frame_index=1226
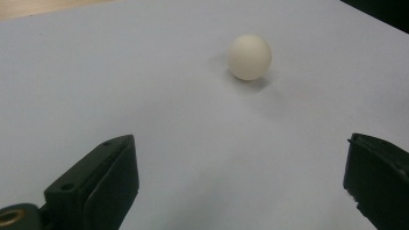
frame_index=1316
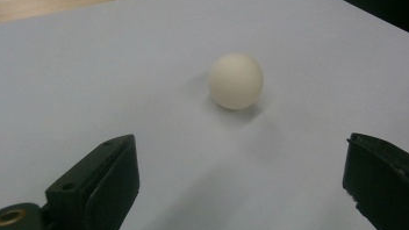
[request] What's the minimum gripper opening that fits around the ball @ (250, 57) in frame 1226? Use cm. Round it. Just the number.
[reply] 4
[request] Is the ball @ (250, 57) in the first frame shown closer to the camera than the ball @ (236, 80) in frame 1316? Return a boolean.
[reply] False
